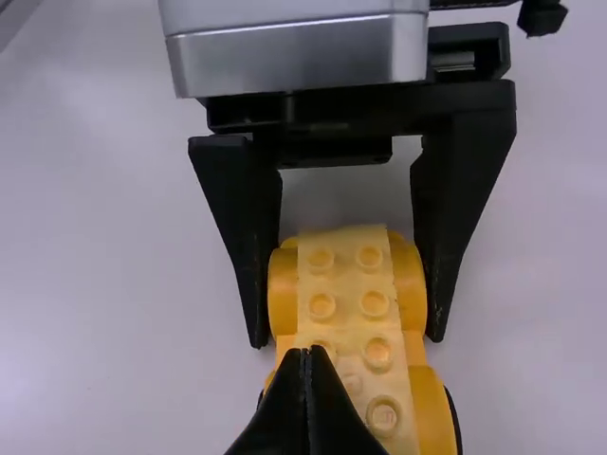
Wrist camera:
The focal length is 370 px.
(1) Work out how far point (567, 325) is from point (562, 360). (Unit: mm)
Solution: 15 mm
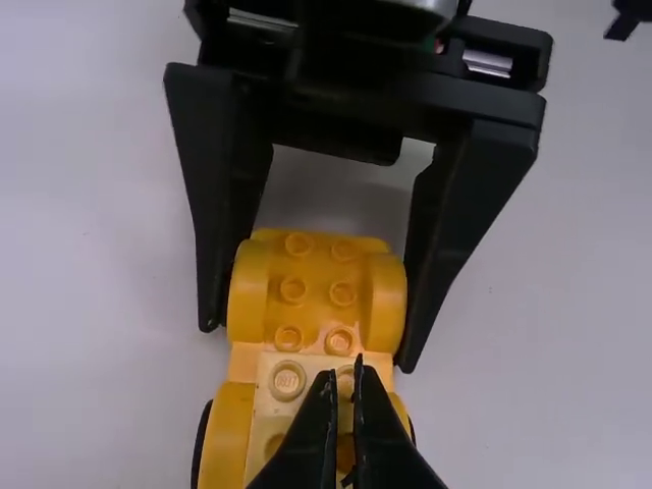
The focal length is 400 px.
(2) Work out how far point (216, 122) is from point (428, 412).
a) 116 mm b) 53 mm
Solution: a
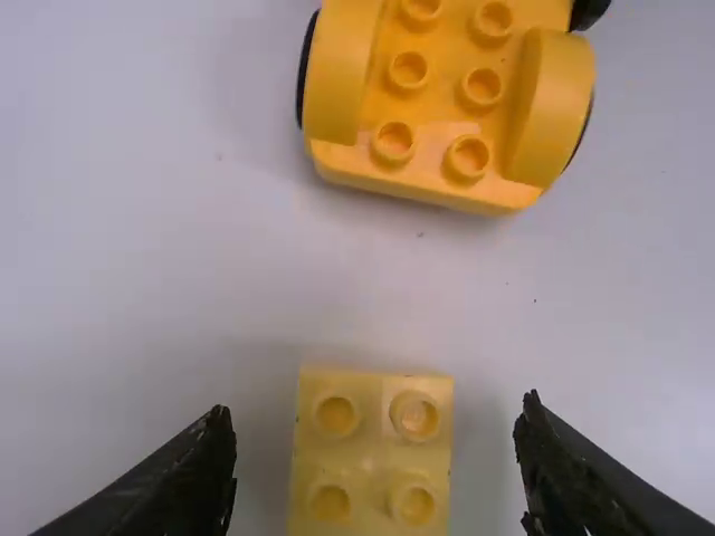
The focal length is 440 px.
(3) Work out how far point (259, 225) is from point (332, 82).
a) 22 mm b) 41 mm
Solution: b
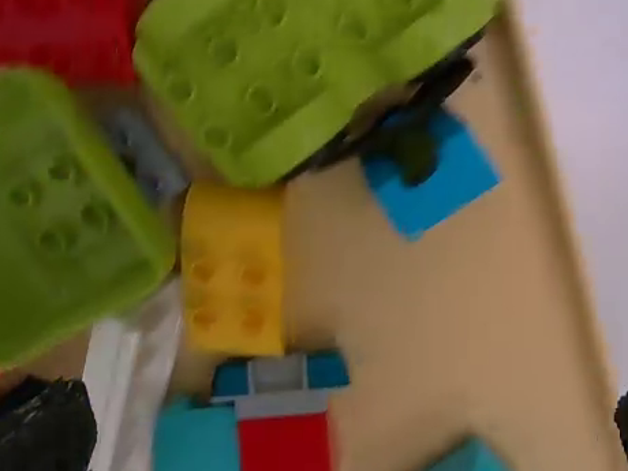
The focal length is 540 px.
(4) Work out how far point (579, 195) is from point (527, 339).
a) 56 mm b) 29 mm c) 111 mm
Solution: a
